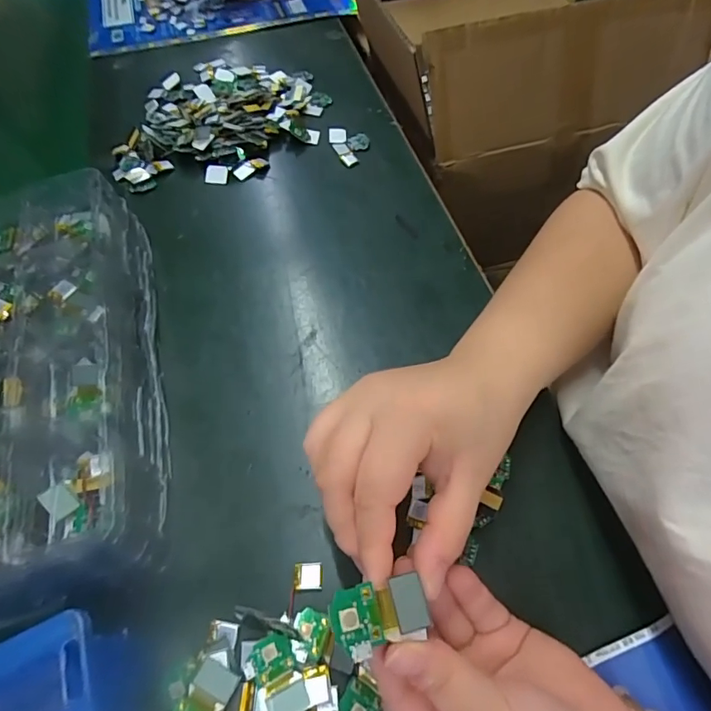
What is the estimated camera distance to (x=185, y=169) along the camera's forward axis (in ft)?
1.623

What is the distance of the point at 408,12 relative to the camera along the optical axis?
0.777m

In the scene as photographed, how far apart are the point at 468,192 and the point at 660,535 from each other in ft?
1.492

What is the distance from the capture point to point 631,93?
0.586 metres

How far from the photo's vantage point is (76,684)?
0.704 feet

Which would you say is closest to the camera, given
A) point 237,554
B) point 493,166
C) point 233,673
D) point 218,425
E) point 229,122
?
point 233,673

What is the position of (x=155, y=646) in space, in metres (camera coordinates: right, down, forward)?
(-0.113, 0.164, 0.279)

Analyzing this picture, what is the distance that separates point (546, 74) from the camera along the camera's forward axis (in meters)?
0.544

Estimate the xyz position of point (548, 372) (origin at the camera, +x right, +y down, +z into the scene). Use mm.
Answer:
(116, 10, 279)

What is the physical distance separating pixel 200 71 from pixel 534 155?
1.412 feet

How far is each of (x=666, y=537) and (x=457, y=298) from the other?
0.236 meters

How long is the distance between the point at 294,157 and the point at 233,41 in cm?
26.2

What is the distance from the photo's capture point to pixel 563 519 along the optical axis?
1.012ft

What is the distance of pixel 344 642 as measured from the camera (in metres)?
0.184

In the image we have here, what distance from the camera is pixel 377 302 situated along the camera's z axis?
0.403 m

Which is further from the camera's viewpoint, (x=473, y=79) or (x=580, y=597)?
(x=473, y=79)

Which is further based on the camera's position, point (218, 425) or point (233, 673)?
point (218, 425)

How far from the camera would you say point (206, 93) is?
55.8 centimetres

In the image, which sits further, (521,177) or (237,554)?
(521,177)

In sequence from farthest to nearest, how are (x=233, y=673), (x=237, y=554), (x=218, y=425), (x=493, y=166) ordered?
(x=493, y=166) → (x=218, y=425) → (x=237, y=554) → (x=233, y=673)

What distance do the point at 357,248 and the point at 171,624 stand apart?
31.5cm

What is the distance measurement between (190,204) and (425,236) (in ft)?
0.770

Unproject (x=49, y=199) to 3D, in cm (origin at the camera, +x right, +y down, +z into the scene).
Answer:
(-25.0, -12.9, 39.4)
